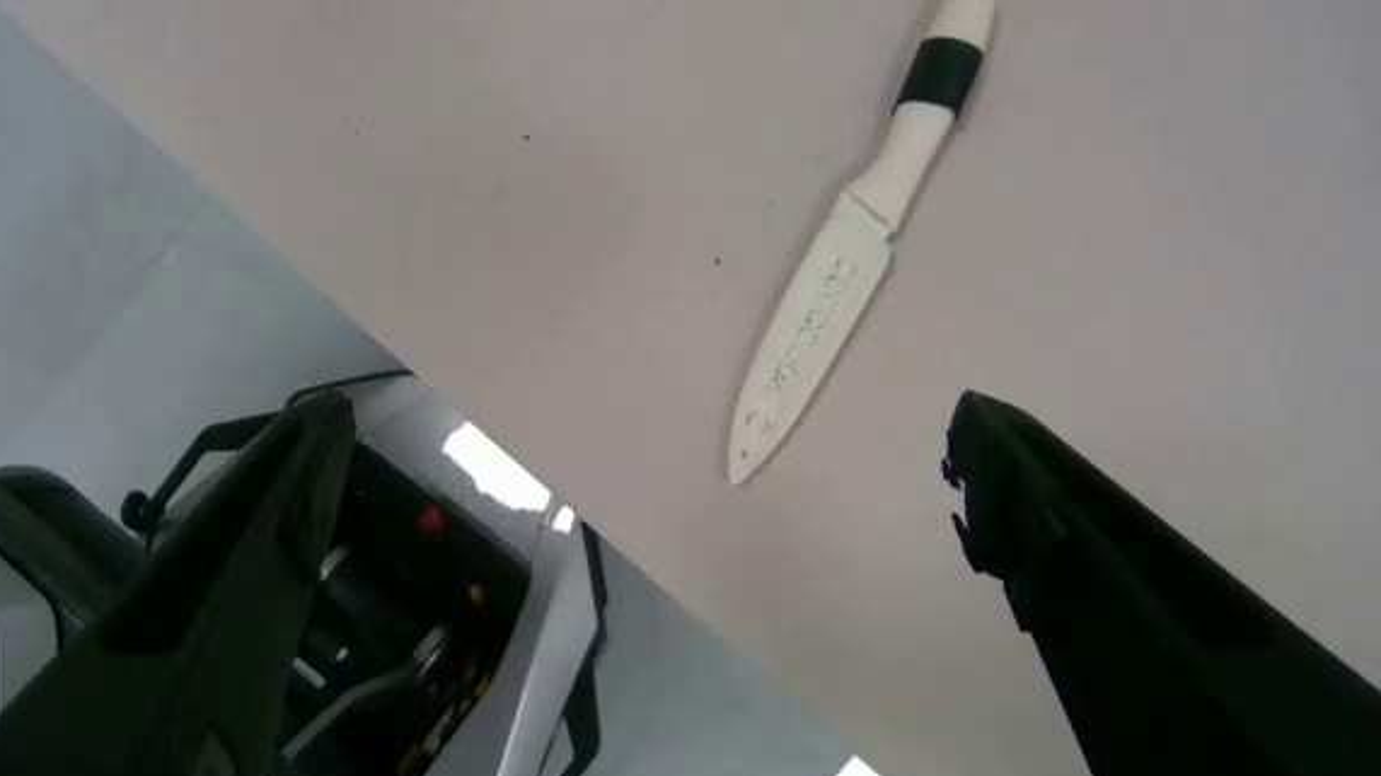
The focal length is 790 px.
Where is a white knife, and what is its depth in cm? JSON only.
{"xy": [845, 262], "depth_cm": 27.3}
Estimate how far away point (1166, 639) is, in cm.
7.6
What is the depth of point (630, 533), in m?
0.277
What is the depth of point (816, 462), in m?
0.271
